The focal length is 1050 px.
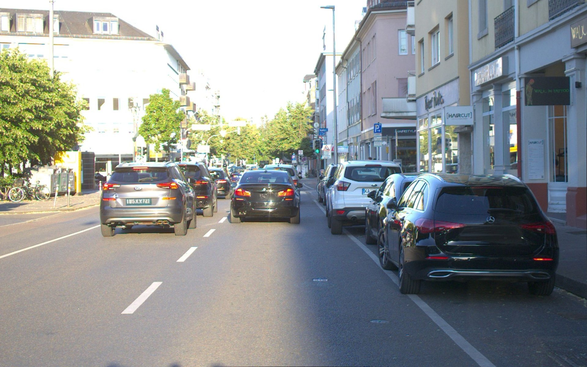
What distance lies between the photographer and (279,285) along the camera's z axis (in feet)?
45.0

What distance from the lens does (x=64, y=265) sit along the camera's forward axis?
16.5m

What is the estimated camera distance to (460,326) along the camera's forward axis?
34.2 ft

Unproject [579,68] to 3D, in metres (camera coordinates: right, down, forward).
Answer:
(6.06, -2.34, 22.09)

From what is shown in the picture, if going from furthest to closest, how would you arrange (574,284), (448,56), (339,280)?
(448,56) > (339,280) > (574,284)

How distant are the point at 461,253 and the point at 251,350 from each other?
12.1ft

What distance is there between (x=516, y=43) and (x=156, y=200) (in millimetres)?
10849

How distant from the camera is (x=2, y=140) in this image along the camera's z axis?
156ft

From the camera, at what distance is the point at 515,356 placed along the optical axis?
8687 millimetres

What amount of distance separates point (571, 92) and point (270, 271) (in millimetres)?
9515

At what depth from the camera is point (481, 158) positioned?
3338 cm

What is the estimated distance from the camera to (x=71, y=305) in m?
11.8

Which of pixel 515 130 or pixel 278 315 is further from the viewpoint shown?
pixel 515 130

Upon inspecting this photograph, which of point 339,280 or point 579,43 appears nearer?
point 339,280

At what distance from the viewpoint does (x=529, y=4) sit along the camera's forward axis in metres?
26.5

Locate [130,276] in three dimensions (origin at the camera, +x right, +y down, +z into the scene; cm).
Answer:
(-232, 137, 1503)

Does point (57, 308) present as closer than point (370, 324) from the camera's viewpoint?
No

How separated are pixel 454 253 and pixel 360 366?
11.7 feet

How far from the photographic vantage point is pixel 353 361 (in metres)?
8.53

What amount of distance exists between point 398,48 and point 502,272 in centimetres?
5492

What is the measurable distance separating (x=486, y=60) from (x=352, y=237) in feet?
38.8

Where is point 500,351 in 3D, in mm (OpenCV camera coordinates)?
(1785, 1457, 8952)

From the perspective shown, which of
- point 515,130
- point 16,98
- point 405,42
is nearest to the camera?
point 515,130
